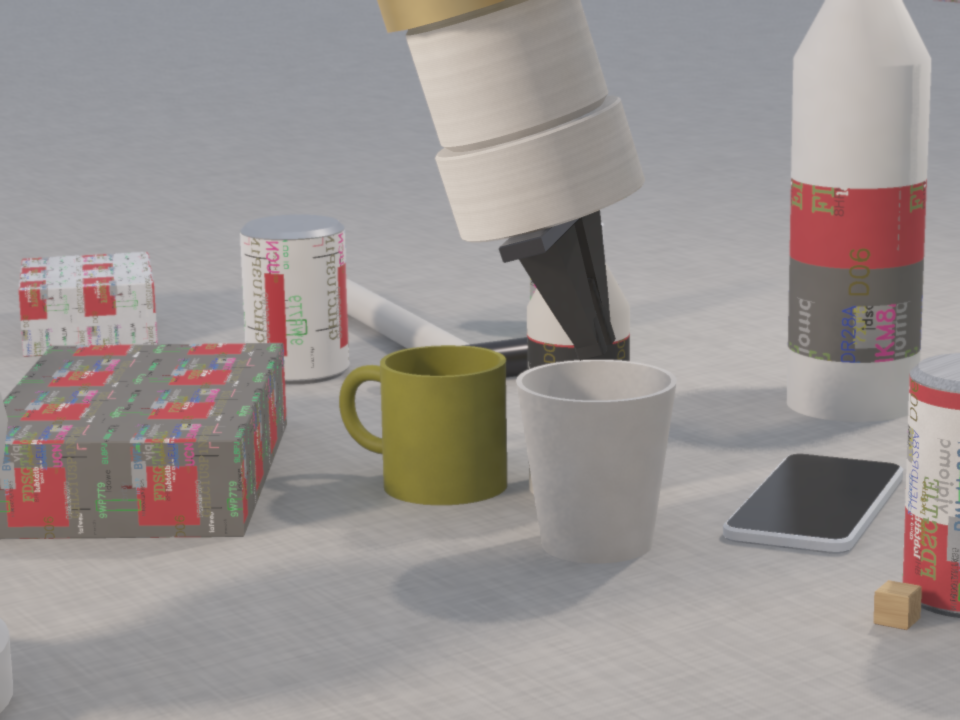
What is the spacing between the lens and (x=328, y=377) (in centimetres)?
151.9

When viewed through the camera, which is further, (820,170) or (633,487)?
(820,170)

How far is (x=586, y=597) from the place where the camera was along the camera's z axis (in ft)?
3.615

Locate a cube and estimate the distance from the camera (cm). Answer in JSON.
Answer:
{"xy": [897, 605], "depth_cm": 105.0}

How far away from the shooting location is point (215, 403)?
1.260m

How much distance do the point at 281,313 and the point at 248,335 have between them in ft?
0.125

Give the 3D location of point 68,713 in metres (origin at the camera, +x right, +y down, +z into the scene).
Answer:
(-0.187, 0.161, 0.972)

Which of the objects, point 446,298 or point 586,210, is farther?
point 446,298

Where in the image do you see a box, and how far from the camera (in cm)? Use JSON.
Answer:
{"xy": [86, 301], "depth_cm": 160.2}

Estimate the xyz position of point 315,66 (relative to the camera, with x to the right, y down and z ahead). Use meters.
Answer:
(-0.257, -0.458, 3.335)

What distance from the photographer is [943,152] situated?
7.996 feet

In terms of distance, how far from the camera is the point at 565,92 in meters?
0.739

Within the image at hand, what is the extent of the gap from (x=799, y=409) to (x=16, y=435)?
52.2 cm

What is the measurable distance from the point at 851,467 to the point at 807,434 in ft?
0.321

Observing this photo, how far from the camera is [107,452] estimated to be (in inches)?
46.86

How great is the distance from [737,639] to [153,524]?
35.0 cm

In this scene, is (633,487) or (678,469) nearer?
(633,487)

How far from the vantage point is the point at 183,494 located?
119.5 cm

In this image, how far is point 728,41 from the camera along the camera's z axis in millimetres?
3571
